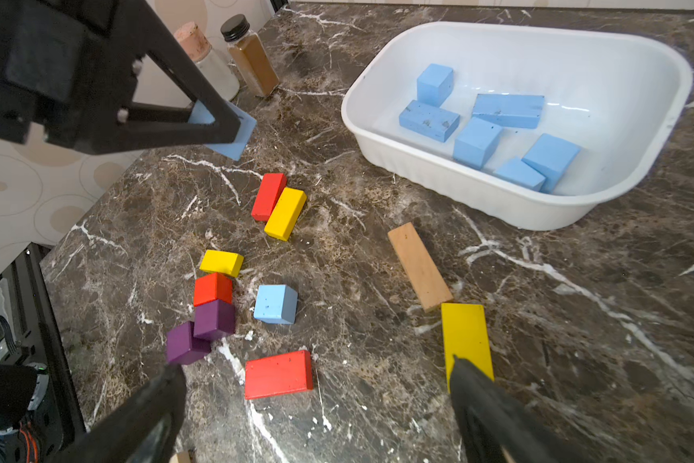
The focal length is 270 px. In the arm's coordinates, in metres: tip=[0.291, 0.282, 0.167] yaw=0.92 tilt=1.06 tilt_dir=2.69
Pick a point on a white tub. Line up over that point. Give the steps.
White tub: pixel (614, 83)
Where the gripper would land: (382, 393)
Error right in the image ≈ 0.231 m
Error up in the image ≈ 0.212 m
Image right, in the arm's axes = (cos(yaw), sin(yaw)) = (cos(0.92), sin(0.92)) = (0.606, 0.796)
Image up, in the arm's axes = (-sin(yaw), cos(yaw)) = (-0.796, 0.606)
Move = error right × image right + error up × image up = 0.231 × (0.606, 0.796) + 0.212 × (-0.796, 0.606) = (-0.029, 0.312) m
Goal = tip + move = (0.291, 0.282) + (-0.029, 0.312) = (0.262, 0.594) m
Distance to move = √((-0.029)² + 0.312²) = 0.313 m
Already lined up (within 0.02 m)? 0.313 ≥ 0.02, so no
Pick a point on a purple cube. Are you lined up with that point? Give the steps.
Purple cube: pixel (186, 349)
Where the gripper would land: (382, 393)
Error right in the image ≈ -0.182 m
Error up in the image ≈ 0.035 m
Image right, in the arm's axes = (cos(yaw), sin(yaw)) = (cos(0.92), sin(0.92)) = (0.606, 0.796)
Image up, in the arm's axes = (-sin(yaw), cos(yaw)) = (-0.796, 0.606)
Move = error right × image right + error up × image up = -0.182 × (0.606, 0.796) + 0.035 × (-0.796, 0.606) = (-0.138, -0.124) m
Goal = tip + move = (0.291, 0.282) + (-0.138, -0.124) = (0.153, 0.158) m
Distance to move = √((-0.138)² + (-0.124)²) = 0.186 m
Lined up (within 0.02 m)? 0.186 ≥ 0.02, so no
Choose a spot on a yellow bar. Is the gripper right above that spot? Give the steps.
Yellow bar: pixel (292, 198)
Where the gripper would land: (382, 393)
Error right in the image ≈ -0.081 m
Error up in the image ≈ 0.189 m
Image right, in the arm's axes = (cos(yaw), sin(yaw)) = (cos(0.92), sin(0.92)) = (0.606, 0.796)
Image up, in the arm's axes = (-sin(yaw), cos(yaw)) = (-0.796, 0.606)
Move = error right × image right + error up × image up = -0.081 × (0.606, 0.796) + 0.189 × (-0.796, 0.606) = (-0.200, 0.050) m
Goal = tip + move = (0.291, 0.282) + (-0.200, 0.050) = (0.091, 0.332) m
Distance to move = √((-0.200)² + 0.050²) = 0.206 m
Lined up (within 0.02 m)? 0.206 ≥ 0.02, so no
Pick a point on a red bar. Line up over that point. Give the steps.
Red bar: pixel (279, 374)
Where the gripper would land: (382, 393)
Error right in the image ≈ -0.087 m
Error up in the image ≈ 0.013 m
Image right, in the arm's axes = (cos(yaw), sin(yaw)) = (cos(0.92), sin(0.92)) = (0.606, 0.796)
Image up, in the arm's axes = (-sin(yaw), cos(yaw)) = (-0.796, 0.606)
Move = error right × image right + error up × image up = -0.087 × (0.606, 0.796) + 0.013 × (-0.796, 0.606) = (-0.063, -0.061) m
Goal = tip + move = (0.291, 0.282) + (-0.063, -0.061) = (0.228, 0.221) m
Distance to move = √((-0.063)² + (-0.061)²) = 0.088 m
Already lined up (within 0.02 m)? 0.088 ≥ 0.02, so no
